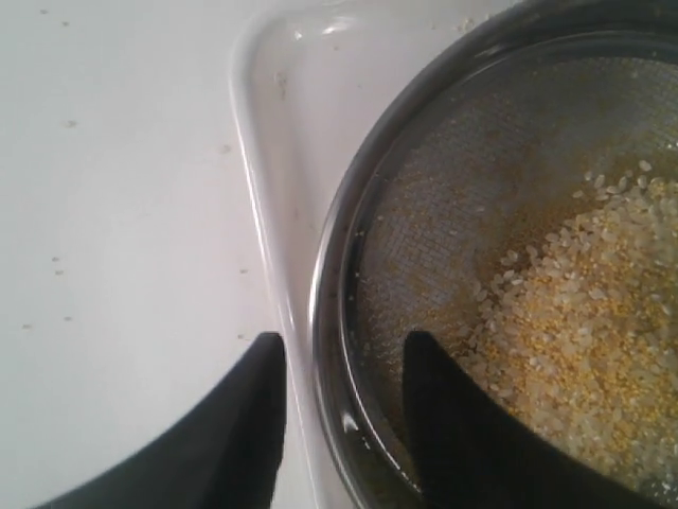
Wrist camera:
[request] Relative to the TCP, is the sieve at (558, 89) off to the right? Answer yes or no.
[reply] yes
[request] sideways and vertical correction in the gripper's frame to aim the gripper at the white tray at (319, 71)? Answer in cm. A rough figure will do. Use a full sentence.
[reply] The sideways and vertical offset from the gripper's axis to the white tray at (319, 71) is 1cm to the left and 6cm up.
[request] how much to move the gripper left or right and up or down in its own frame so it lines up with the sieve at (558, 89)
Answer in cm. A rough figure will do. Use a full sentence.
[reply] Aligning the claw with the sieve at (558, 89) in gripper coordinates takes 8cm to the right and 5cm up.
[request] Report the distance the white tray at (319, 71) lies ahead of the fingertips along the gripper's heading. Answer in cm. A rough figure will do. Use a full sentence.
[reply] The remaining forward travel before the fingers are even with the white tray at (319, 71) is 11cm.
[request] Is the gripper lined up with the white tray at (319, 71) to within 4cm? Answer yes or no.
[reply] no
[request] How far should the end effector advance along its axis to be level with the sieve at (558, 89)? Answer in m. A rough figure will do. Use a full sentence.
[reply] Measured along the approach axis, the fingertips are short of the sieve at (558, 89) by 0.10m.
